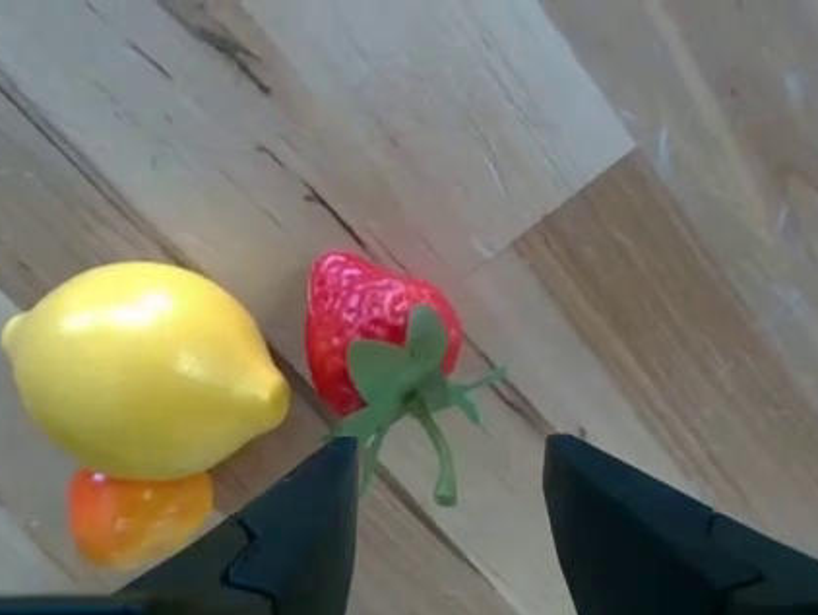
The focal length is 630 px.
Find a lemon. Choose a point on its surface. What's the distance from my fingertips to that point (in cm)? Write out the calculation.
Where the fingertips would meet: at (465, 459), depth ≈ 10.9 cm
Lemon: at (142, 369), depth ≈ 11.4 cm
Ahead = object depth - fingertip depth = 11.4 - 10.9 = 0.5 cm
Right of the fingertips ≈ -5.8 cm
Down from the fingertips ≈ -1.5 cm
Straight-line distance = √(ahead² + right² + down²) = √(0.5² + (-5.8)² + (-1.5)²) = 6.0 cm
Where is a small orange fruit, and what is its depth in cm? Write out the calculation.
Location: (140, 513)
Opposite edges: (69, 518), (207, 523)
Apparent size = √((207 - 69)² + (523 - 518)²) = 138 px
True size ≈ 2.9 cm
Depth = focal length · true size / apparent size = 630 · 2.9 / 138 = 13.2 cm
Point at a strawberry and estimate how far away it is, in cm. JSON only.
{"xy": [380, 354], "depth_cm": 10.9}
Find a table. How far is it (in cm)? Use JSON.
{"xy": [778, 216], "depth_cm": 12.6}
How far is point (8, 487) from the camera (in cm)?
17.1
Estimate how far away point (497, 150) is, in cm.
12.8
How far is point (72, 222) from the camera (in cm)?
14.3
